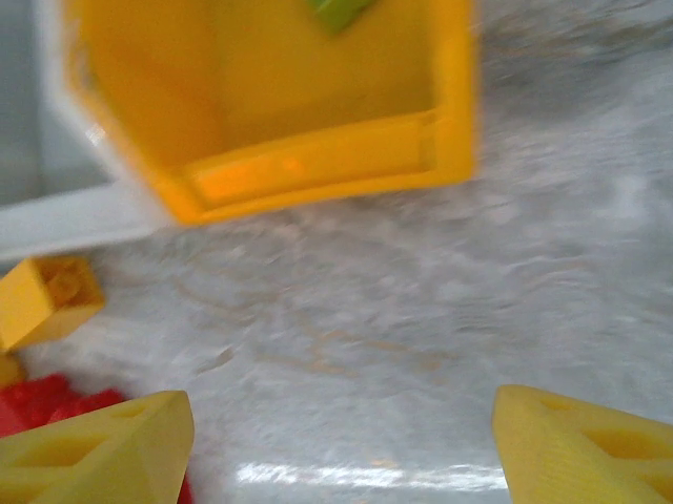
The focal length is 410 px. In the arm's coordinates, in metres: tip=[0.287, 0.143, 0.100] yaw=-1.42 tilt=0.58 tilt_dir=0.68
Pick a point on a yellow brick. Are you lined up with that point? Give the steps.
Yellow brick: pixel (47, 299)
Where the gripper would land: (405, 344)
Offset right in the picture ≈ -0.165 m
Offset up in the picture ≈ 0.021 m
Picture right, in the arm's axes = (cos(yaw), sin(yaw)) = (cos(-1.42), sin(-1.42)) = (0.150, -0.989)
Picture up, in the arm's axes = (-sin(yaw), cos(yaw)) = (0.989, 0.150)
Move = offset right × picture right + offset up × picture up = -0.165 × (0.150, -0.989) + 0.021 × (0.989, 0.150) = (-0.004, 0.166) m
Goal = tip + move = (0.287, 0.143) + (-0.004, 0.166) = (0.283, 0.309) m
Distance to move = √((-0.004)² + 0.166²) = 0.166 m
Lined up (within 0.02 m)? 0.166 ≥ 0.02, so no
